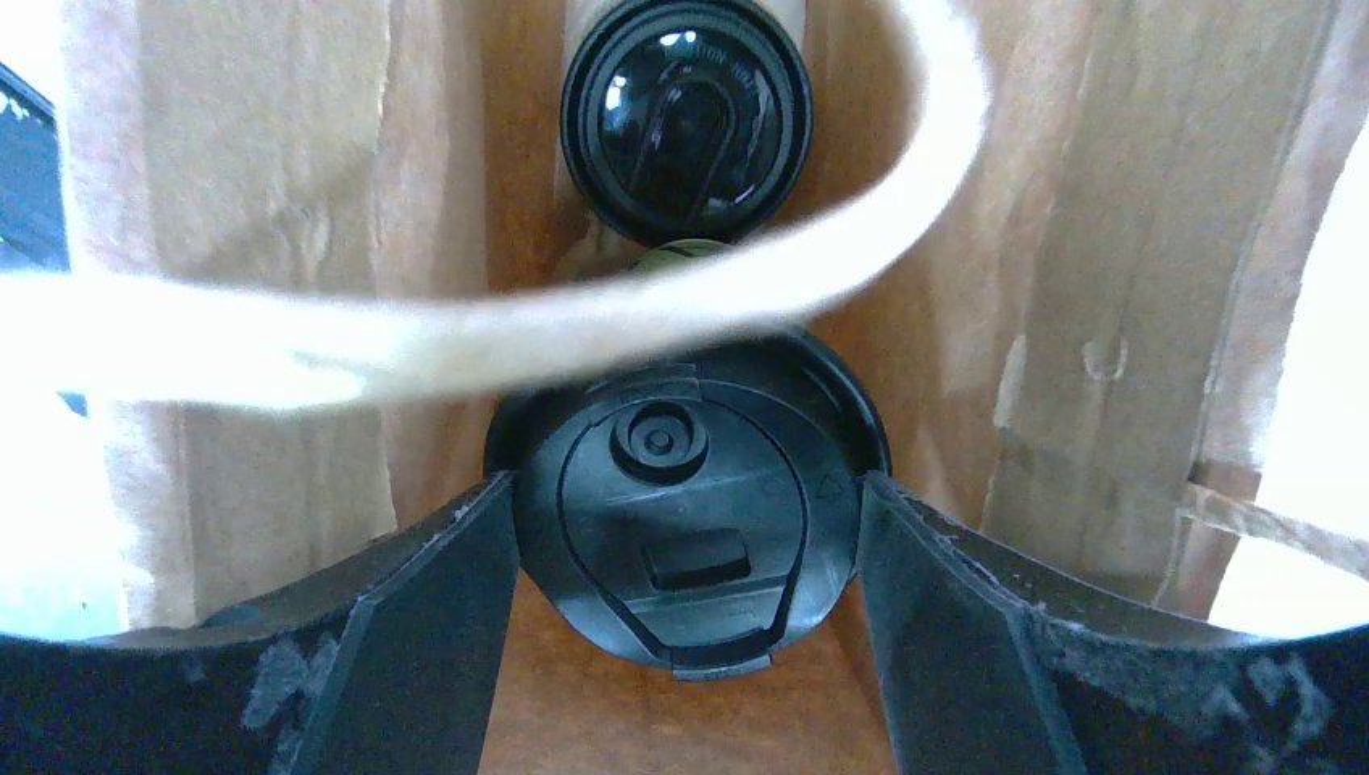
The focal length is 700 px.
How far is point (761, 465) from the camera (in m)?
0.13
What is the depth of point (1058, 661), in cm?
6.3
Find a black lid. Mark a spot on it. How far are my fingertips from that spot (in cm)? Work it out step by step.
Where the fingertips would meet: at (687, 481), depth ≈ 14.9 cm
Black lid: at (691, 460), depth ≈ 13.2 cm
Forward = object depth - fingertip depth = 13.2 - 14.9 = -1.7 cm
Right of the fingertips ≈ 0.1 cm
Down from the fingertips ≈ -0.6 cm
Total distance = √(forward² + right² + down²) = √((-1.7)² + 0.1² + (-0.6)²) = 1.8 cm
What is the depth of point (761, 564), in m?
0.14
